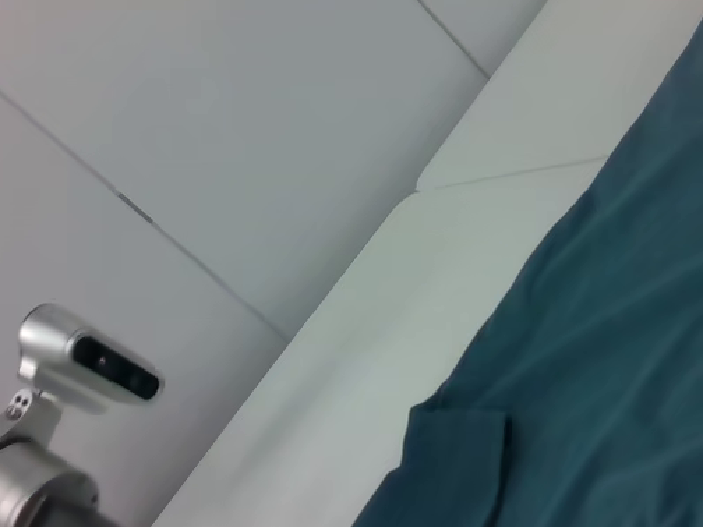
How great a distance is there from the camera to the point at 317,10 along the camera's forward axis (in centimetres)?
93.8

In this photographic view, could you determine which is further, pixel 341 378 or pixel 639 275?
pixel 341 378

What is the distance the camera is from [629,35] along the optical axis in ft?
2.56

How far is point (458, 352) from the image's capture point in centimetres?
61.9

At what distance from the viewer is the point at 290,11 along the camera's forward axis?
0.93m

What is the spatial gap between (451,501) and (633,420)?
0.11 m

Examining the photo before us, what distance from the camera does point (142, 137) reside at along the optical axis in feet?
2.88

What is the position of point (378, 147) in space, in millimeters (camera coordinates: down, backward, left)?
(-135, -978, -32)

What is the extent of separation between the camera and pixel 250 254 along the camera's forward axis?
931mm

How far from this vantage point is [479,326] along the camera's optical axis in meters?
0.62

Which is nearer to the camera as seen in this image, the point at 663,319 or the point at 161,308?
the point at 663,319

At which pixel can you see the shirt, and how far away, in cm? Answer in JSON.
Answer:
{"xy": [642, 382], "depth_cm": 43.4}

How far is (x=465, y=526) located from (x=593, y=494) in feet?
0.26

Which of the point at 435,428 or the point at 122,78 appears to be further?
the point at 122,78

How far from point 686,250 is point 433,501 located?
0.667ft

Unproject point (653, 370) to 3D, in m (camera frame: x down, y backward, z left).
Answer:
(0.054, -0.436, -0.154)

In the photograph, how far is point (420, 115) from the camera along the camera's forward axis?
3.264 feet

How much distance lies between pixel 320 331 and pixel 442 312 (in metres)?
0.20

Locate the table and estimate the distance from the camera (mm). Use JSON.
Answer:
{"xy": [349, 382], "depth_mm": 719}
